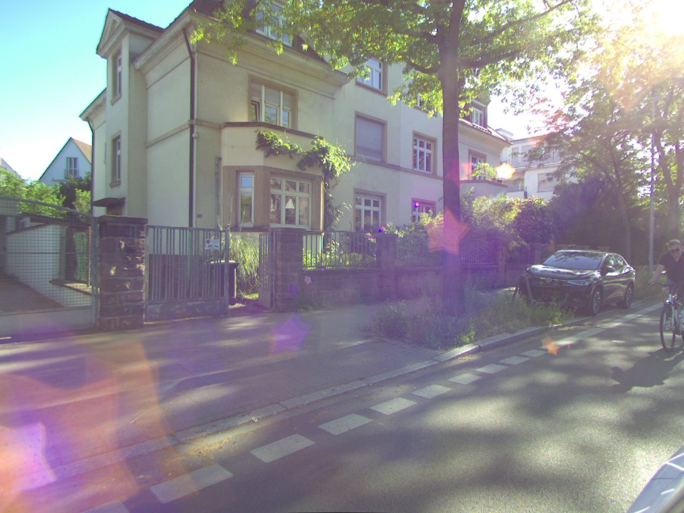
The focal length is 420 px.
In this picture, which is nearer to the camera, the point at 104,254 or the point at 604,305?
the point at 104,254

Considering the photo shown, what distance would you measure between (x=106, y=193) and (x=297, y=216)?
911 centimetres

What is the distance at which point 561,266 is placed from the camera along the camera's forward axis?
1138 cm

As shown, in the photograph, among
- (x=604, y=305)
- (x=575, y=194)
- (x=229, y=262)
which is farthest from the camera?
(x=575, y=194)

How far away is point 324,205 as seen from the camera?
1592cm

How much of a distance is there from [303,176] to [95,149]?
1371 cm

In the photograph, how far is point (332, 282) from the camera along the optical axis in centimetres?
1022

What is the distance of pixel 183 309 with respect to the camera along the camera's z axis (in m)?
7.88

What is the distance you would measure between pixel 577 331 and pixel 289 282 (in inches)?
234

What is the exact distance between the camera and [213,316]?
8254 millimetres

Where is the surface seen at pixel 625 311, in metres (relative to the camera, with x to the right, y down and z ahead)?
(7.61, 1.41, 11.48)

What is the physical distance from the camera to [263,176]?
13.3 meters

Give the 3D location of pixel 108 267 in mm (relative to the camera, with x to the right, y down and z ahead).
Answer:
(-3778, 173, 6833)

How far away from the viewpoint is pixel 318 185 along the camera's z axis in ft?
48.6

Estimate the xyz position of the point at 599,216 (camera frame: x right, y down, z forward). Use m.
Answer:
(15.67, -2.33, 25.96)

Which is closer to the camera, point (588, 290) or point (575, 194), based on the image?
point (588, 290)

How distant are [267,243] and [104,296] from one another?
369 centimetres

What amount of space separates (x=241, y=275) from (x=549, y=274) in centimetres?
819

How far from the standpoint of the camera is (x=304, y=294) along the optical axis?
378 inches

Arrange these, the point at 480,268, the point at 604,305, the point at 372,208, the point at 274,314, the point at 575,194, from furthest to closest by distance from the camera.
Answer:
the point at 575,194 → the point at 372,208 → the point at 480,268 → the point at 604,305 → the point at 274,314

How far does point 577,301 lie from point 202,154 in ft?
36.9

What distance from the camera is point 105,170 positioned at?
1773 cm
